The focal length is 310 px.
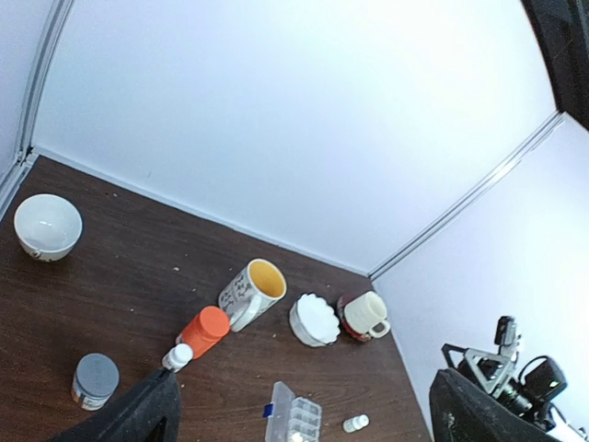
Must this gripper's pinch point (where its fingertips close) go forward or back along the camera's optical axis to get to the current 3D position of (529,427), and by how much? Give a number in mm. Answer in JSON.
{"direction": "back", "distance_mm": 42}

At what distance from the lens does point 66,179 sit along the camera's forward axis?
50.5cm

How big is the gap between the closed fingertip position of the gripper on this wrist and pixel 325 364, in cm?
65.5

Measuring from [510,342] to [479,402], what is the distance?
1.599ft

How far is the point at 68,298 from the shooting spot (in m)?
0.386

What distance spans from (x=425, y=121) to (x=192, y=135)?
565 millimetres

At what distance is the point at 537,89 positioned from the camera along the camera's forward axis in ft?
2.288

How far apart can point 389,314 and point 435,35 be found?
92.1 centimetres

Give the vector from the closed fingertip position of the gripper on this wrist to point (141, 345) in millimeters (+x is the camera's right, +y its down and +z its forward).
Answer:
(-262, 133, 338)

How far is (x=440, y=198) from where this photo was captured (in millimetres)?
967

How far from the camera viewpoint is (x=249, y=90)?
569 mm

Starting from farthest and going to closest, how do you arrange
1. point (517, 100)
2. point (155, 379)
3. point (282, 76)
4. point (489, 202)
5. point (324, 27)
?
point (489, 202) > point (517, 100) > point (282, 76) > point (324, 27) > point (155, 379)

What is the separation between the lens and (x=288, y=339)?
666 millimetres

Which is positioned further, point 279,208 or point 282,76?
point 279,208

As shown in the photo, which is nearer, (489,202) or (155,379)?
(155,379)

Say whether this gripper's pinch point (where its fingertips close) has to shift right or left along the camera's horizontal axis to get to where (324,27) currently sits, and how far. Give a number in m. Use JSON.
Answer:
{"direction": "right", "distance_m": 0.040}

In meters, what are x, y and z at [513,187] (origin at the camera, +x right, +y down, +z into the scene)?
(0.704, -0.143, 0.869)

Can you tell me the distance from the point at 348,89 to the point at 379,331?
2.169ft

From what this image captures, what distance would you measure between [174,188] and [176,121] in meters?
0.177

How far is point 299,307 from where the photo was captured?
69.9 centimetres

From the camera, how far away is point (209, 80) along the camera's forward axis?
530 mm

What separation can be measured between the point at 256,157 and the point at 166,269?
0.318m

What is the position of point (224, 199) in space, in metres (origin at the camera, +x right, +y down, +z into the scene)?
(-0.196, -0.077, 0.754)

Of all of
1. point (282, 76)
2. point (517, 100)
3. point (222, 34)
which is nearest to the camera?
point (222, 34)

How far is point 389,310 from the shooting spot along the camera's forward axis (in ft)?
3.606

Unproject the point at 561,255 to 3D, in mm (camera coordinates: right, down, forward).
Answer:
(756, 74, 685)

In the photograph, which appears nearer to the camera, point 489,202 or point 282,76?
point 282,76
